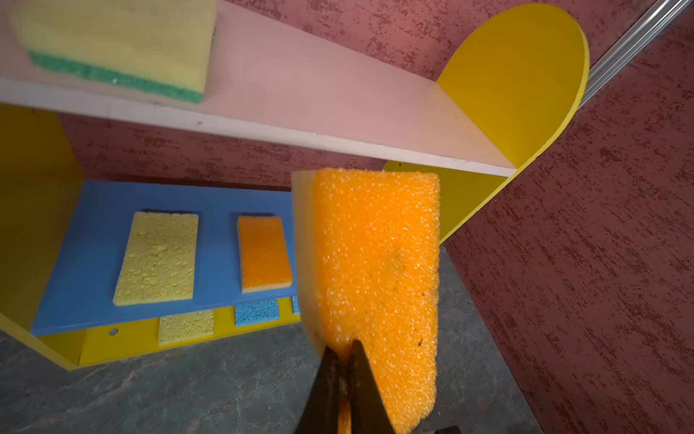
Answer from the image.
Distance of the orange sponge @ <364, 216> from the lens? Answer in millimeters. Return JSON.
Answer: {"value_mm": 87}
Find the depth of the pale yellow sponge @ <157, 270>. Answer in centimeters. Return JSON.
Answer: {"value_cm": 30.4}
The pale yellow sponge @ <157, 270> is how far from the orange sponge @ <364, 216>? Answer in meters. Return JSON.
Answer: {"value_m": 0.331}
